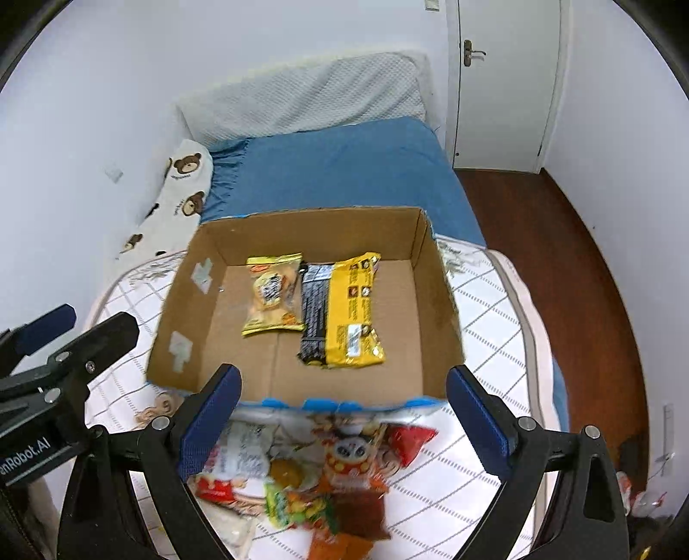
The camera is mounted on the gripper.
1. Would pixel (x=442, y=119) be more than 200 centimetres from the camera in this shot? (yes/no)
no
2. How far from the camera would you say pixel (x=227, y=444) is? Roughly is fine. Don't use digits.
twenty-eight centimetres
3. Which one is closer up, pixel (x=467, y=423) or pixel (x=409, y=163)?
pixel (x=467, y=423)
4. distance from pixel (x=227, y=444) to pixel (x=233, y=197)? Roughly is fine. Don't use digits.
one hundred ten centimetres
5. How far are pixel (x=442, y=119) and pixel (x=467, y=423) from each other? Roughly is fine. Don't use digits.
one hundred seventy-eight centimetres
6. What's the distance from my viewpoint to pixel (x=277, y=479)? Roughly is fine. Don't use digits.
twenty-five centimetres
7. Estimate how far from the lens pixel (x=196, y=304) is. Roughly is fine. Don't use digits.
thirty-four centimetres
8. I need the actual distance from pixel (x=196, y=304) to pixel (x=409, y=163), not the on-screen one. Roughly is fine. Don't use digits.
one hundred four centimetres
